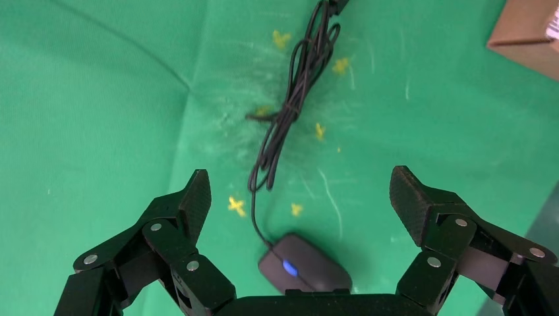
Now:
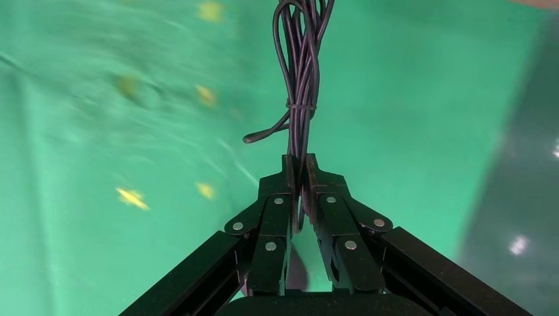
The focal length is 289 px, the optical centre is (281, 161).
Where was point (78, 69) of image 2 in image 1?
[231, 96]
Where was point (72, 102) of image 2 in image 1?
[218, 121]
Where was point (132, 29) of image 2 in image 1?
[279, 72]
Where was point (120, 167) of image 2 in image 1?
[238, 178]
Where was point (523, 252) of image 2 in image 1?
hidden
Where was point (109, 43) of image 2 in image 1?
[259, 80]
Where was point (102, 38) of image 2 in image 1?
[255, 75]
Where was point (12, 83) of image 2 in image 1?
[180, 100]
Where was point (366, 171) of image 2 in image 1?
hidden
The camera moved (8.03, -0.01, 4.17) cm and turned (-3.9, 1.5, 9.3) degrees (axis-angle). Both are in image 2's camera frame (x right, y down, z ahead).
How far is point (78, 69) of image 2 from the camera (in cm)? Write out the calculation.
Same point in image 1: (231, 96)
Lens distortion: small
Corrected for the turn = (231, 96) rotated by (3.9, -1.5, -9.3) degrees = (211, 84)
Disparity in x = 211 − 78 = 133 px
Pixels from centre = 211 − 281 = -70 px
Depth = (focal length × move right − pixels from centre × move ahead) / disparity = (289 × 8.03 − (-70) × 4.17) / 133 = (2320.67 − (-291.9)) / 133 = 2612.57 / 133 = 19.6 cm
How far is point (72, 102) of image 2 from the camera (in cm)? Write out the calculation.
Same point in image 1: (218, 121)
Lens distortion: small
Corrected for the turn = (218, 121) rotated by (3.9, -1.5, -9.3) degrees = (202, 112)
Disparity in x = 202 − 72 = 130 px
Pixels from centre = 202 − 281 = -79 px
Depth = (focal length × move right − pixels from centre × move ahead) / disparity = (289 × 8.03 − (-79) × 4.17) / 130 = (2320.67 − (-329.43)) / 130 = 2650.1 / 130 = 20.4 cm
